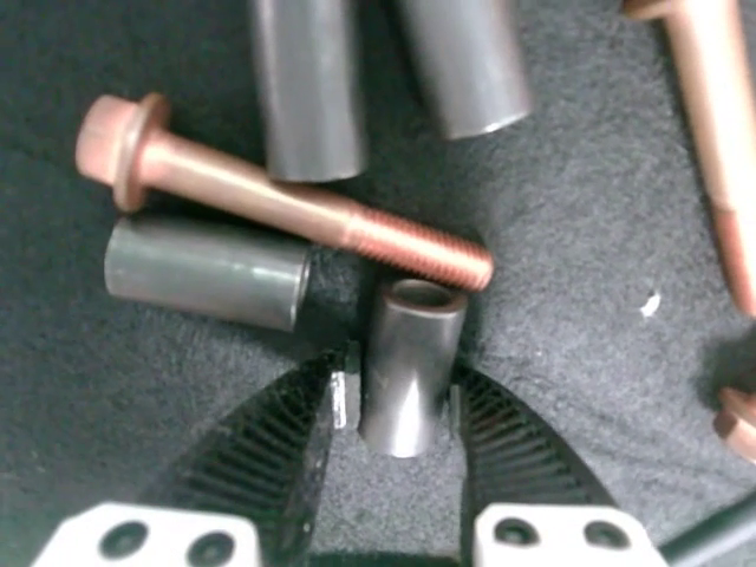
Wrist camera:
What length does the short dark grey metal sleeve have in cm?
Answer: approximately 4 centimeters
How wide is the short dark grey metal sleeve, so I know how far to open the claw in cm?
Answer: approximately 2 centimeters
How far back from the lens is the short dark grey metal sleeve in cm?
Answer: approximately 12 centimeters
How far away does the copper-coloured flanged bolt sit from the point where this was shot in cm?
Answer: approximately 12 centimeters
What is the distance between the short dark grey metal sleeve at pixel [408, 360] and the copper-coloured flanged bolt at pixel [273, 195], measured point to point in cm?
Answer: approximately 5 centimeters
